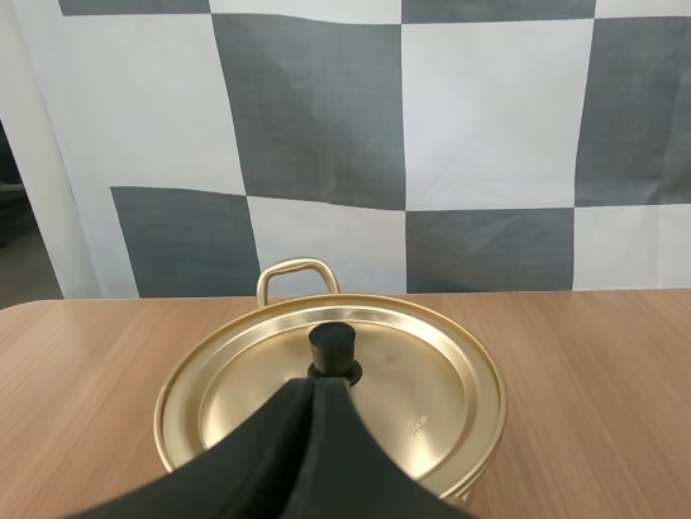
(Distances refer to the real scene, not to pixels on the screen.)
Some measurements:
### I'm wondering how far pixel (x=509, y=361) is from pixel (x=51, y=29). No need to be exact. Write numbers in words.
Forty-nine centimetres.

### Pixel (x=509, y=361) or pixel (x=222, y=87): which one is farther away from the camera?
Pixel (x=222, y=87).

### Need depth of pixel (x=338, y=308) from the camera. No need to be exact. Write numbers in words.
Thirty-one centimetres.

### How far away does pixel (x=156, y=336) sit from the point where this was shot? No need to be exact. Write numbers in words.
Forty-three centimetres.

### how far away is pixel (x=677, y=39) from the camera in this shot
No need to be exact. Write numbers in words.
Thirty-nine centimetres.

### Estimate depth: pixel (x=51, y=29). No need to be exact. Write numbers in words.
Forty-six centimetres.

